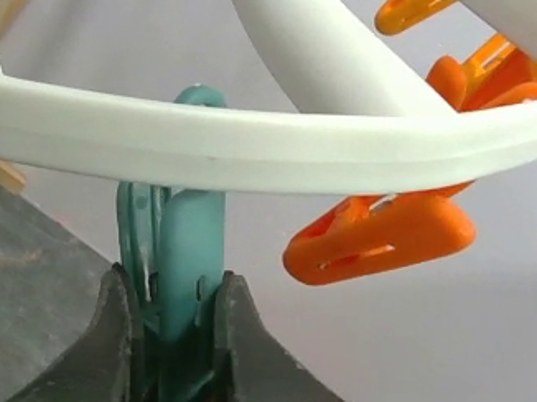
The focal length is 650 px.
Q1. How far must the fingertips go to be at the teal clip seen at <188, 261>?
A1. Measured from the fingertips, the teal clip seen at <188, 261> is 2.3 centimeters away.

